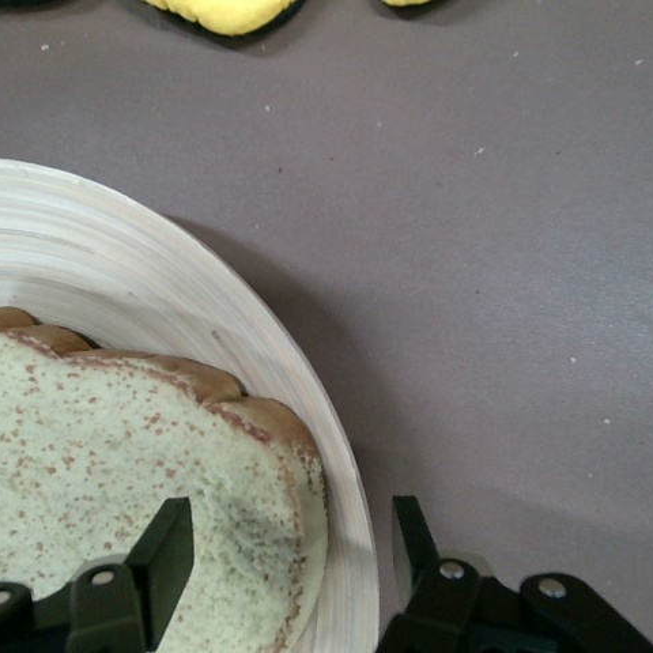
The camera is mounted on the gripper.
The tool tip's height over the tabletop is 47 millimetres.
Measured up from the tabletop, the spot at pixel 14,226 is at 53 millimetres.
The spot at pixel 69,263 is 46 millimetres above the tabletop.
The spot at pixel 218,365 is 37 millimetres above the tabletop.
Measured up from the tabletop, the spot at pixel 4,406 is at 51 millimetres.
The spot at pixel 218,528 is 47 millimetres above the tabletop.
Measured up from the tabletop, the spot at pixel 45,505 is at 47 millimetres.
